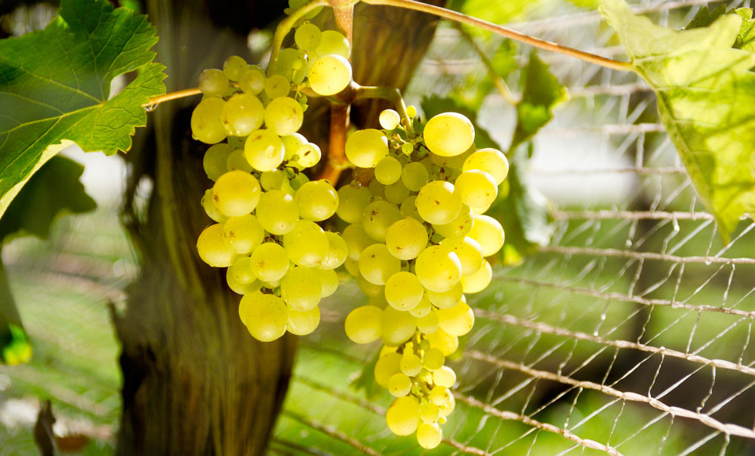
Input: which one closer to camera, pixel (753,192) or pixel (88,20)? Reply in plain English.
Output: The nearer one is pixel (753,192).
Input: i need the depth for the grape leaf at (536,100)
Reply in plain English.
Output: The depth is 13.6 inches.
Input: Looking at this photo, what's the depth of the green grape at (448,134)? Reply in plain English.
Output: Maybe 8.4 inches.
